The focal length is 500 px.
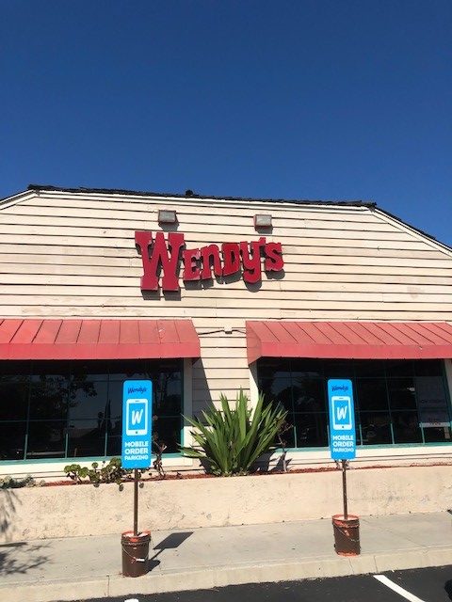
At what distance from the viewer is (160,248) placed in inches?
414

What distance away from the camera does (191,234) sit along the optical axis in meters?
10.8

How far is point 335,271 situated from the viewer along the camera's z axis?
37.2ft

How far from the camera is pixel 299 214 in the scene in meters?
11.6

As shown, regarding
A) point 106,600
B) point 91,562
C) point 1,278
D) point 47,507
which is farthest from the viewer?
point 1,278

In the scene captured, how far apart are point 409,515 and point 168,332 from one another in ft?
17.4

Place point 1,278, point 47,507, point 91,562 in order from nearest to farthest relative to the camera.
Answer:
point 91,562 < point 47,507 < point 1,278

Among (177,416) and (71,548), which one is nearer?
(71,548)

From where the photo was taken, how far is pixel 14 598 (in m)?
5.32

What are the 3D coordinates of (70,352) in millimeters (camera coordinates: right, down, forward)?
(-2632, 867, 8477)

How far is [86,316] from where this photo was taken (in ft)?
32.6

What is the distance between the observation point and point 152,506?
7887 mm

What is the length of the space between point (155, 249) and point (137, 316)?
4.76ft

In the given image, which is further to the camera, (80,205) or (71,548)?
(80,205)

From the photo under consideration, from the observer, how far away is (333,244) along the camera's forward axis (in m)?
11.6

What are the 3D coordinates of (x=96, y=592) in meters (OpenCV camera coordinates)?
(-1.41, 3.18, 5.48)

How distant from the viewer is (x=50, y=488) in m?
7.61

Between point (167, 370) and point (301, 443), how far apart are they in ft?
10.3

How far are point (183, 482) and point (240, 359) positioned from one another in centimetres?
297

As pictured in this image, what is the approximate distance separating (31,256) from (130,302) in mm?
2161

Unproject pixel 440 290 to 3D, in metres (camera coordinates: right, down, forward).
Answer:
(4.95, -0.25, 11.61)

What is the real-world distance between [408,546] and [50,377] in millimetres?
6851

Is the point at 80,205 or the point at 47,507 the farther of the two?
the point at 80,205
